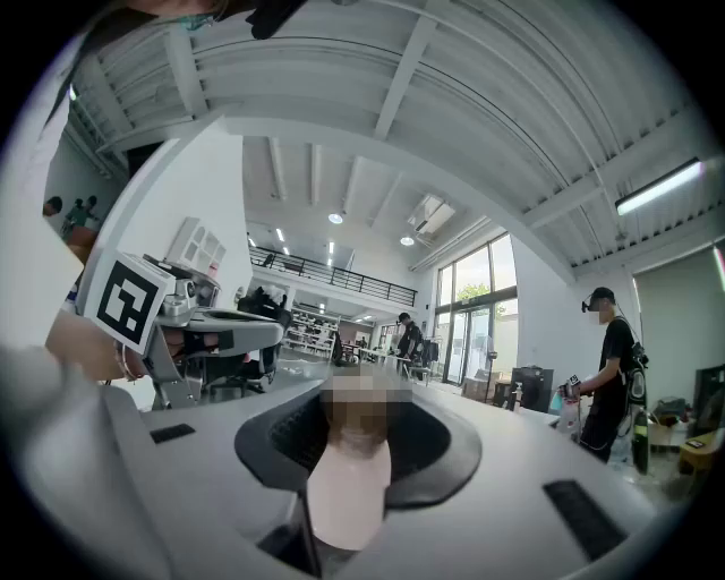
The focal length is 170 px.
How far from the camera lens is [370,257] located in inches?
299.44

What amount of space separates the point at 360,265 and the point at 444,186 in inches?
240.01

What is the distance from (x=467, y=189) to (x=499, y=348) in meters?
4.242

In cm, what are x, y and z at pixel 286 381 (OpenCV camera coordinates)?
(-125.8, 141.5, 237.5)

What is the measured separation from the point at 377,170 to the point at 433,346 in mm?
6459

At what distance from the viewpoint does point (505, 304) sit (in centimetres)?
384.1

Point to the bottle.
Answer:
[349,482]

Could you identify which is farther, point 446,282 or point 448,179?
point 446,282

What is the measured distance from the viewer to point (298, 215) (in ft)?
22.737

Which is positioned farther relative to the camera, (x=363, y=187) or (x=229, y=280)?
(x=363, y=187)

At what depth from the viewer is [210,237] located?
207.6cm

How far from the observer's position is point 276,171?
17.479 ft

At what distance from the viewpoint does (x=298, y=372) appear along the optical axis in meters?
3.145

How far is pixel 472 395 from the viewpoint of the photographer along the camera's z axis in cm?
306.4

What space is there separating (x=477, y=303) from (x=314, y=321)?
230.16 inches

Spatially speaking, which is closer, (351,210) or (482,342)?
(482,342)

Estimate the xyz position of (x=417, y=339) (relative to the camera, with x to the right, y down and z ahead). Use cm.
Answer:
(89.8, 81.6, 280.6)

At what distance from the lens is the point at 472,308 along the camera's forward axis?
16.328 ft
